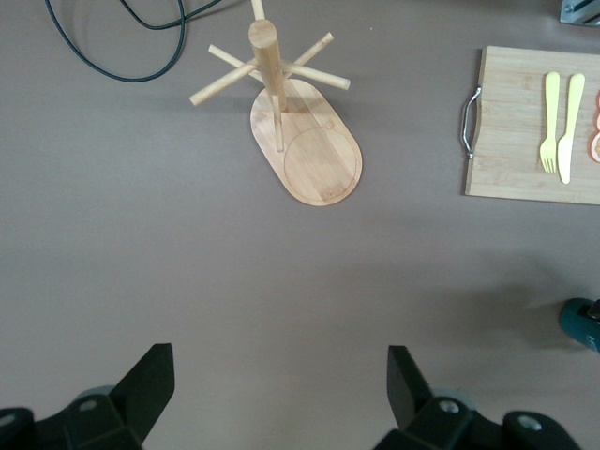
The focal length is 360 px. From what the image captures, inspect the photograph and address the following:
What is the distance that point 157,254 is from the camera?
617 mm

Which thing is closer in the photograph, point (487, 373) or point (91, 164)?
point (91, 164)

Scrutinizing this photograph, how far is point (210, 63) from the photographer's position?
58.5 cm

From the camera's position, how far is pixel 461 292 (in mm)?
638

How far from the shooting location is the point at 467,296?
0.639 m

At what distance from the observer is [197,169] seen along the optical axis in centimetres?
60.3

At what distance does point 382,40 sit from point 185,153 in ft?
1.219

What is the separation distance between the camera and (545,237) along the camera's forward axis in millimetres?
630

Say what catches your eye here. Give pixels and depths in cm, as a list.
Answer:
- cup [583,321]: 59.4 cm

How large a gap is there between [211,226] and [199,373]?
265 millimetres

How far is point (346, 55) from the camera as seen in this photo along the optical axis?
58.8cm

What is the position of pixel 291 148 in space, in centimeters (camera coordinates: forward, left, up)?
(59.4, 1.9, 13.1)

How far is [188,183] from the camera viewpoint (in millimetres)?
605

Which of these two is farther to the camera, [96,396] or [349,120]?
[349,120]

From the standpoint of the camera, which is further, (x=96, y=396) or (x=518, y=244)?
(x=518, y=244)

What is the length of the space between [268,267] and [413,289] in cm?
25.6

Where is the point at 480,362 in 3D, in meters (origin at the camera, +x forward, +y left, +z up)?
(0.653, -0.321, -0.241)

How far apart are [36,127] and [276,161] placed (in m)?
0.396
